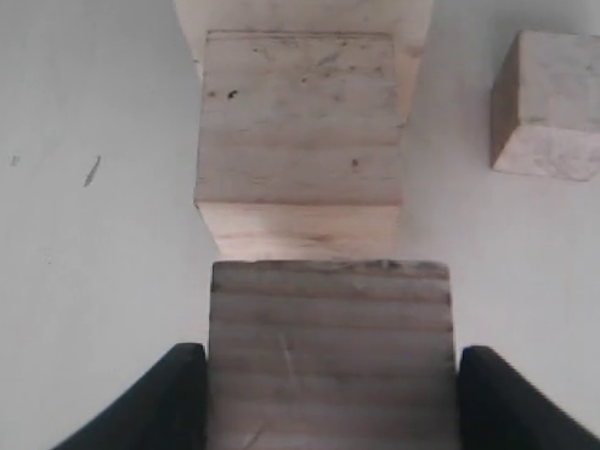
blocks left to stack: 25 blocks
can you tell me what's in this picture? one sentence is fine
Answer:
a gripper with two dark fingers has a wooden block between them, with more wooden blocks around on a pale surface.
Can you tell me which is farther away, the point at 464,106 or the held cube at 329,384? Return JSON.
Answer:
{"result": "point at 464,106"}
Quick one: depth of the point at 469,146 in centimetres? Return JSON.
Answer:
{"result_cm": 24}
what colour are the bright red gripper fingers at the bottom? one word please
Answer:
black
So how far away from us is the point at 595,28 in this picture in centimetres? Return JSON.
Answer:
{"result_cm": 26}
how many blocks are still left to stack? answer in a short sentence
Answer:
there are 25 blocks left to stack.
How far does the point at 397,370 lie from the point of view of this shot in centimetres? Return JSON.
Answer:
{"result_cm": 11}
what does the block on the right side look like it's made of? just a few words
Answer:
plain, unpainted wood
